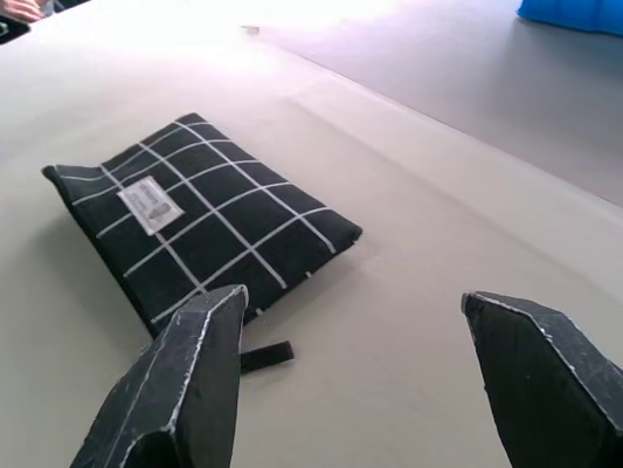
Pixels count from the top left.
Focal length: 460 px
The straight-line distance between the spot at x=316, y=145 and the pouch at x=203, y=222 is 115 millimeters.
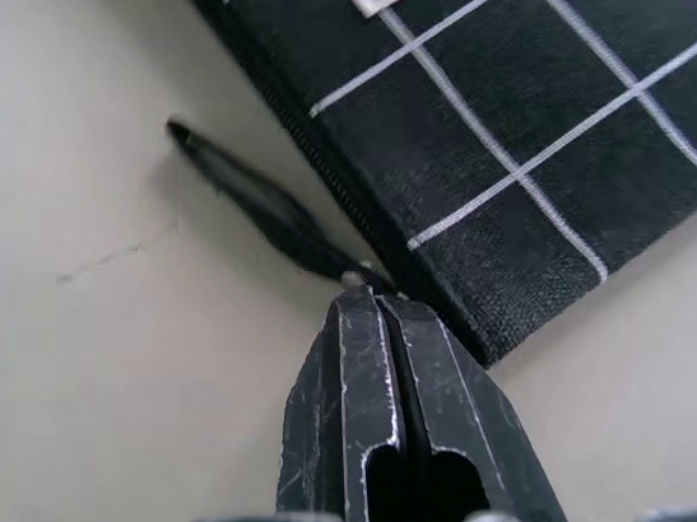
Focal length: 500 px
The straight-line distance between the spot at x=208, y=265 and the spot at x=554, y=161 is 83 millimeters.
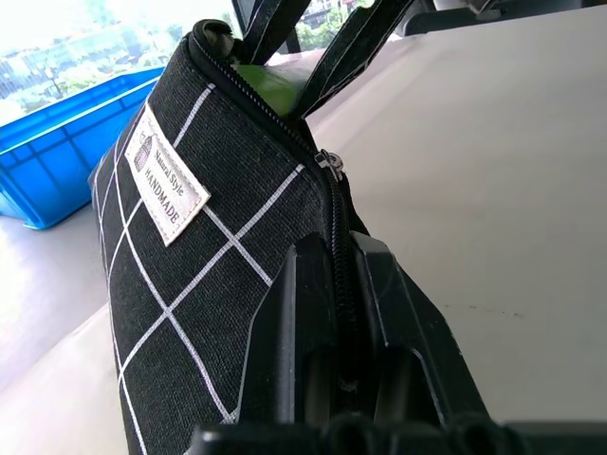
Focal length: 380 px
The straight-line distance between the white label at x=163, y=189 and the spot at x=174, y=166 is 11 millimeters.
